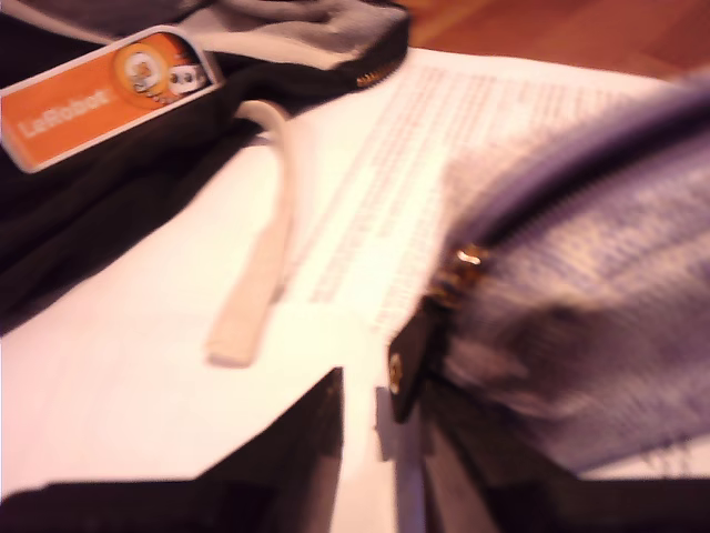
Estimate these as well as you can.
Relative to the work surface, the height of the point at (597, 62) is 0 inches.
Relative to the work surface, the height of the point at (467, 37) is 0 inches.
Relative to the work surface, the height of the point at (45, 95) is 1 inch.
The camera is 6 inches above the work surface.
